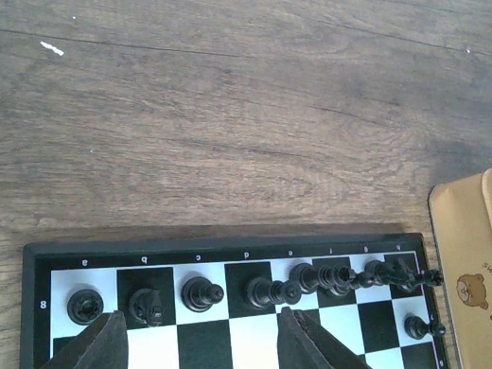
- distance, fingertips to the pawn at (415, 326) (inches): 8.9
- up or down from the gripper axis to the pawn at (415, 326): down
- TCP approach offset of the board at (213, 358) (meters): 0.078
